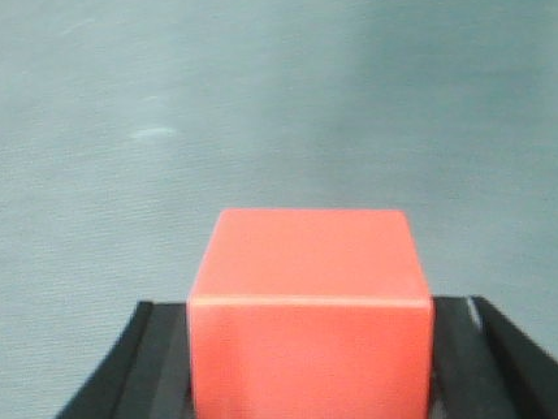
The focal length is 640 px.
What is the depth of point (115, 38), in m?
0.228
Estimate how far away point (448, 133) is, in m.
0.212
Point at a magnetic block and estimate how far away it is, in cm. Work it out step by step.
Pixel: (310, 306)
Edges: (191, 353), (429, 353)
Size in the image = 429 − 191 = 238 px
Physical size ≈ 3.5 cm
Distance from the camera = focal length × physical size ÷ size in the image = 640 × 3.5 ÷ 238 = 9.4 cm
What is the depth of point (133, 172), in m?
0.229
